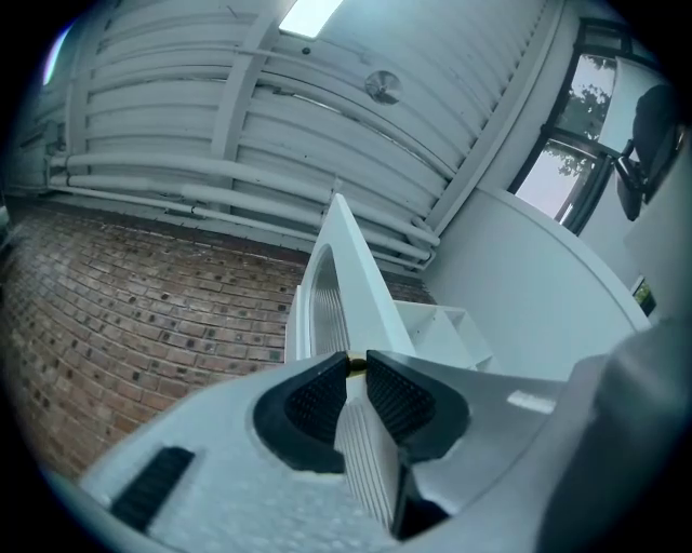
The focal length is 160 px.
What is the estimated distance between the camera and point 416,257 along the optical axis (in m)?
1.36

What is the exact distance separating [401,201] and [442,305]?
41.11 inches

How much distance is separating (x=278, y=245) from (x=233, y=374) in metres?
0.86

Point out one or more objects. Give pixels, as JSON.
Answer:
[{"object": "door", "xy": [351, 270]}]

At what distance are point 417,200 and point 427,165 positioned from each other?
337 millimetres

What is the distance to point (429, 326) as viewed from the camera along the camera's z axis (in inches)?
31.12

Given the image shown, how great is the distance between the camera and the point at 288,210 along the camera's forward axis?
0.91 metres

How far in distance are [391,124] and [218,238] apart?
1.47 m

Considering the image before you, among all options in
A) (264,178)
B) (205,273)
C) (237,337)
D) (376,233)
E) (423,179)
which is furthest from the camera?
(423,179)

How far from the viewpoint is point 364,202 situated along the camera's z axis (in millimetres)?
1383

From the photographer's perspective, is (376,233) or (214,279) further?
(376,233)

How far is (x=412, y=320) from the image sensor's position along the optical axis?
0.80 meters

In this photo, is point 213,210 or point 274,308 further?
point 213,210

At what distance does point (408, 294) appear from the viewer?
134.8 cm

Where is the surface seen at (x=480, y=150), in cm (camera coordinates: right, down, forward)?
(118.5, -110.8, 101.4)

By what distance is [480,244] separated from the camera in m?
1.14

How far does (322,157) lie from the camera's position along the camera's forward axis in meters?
1.07

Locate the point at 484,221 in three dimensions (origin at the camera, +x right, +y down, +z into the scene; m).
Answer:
(1.159, -0.439, 1.121)
